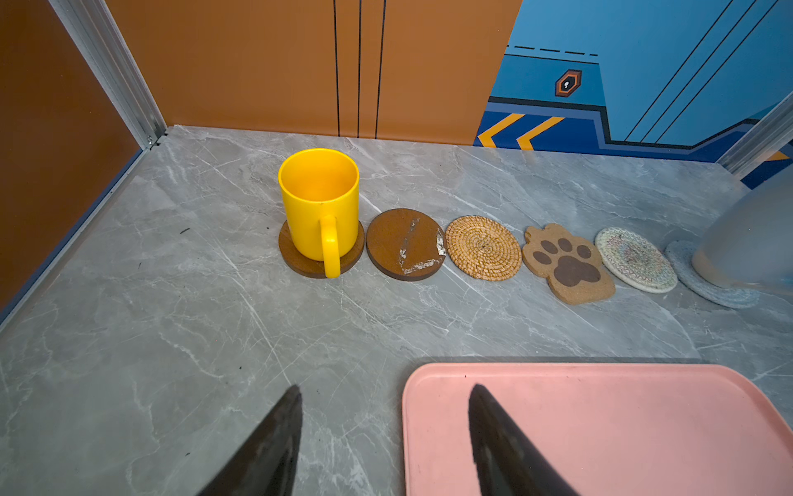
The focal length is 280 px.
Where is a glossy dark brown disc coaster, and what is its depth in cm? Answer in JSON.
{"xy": [406, 240], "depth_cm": 37.0}
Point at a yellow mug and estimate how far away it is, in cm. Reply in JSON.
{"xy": [318, 174], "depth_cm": 32.0}
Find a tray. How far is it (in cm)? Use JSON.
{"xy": [634, 429], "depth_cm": 26.7}
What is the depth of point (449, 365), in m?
0.28
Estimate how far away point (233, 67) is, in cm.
46.0
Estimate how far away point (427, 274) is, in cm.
34.5
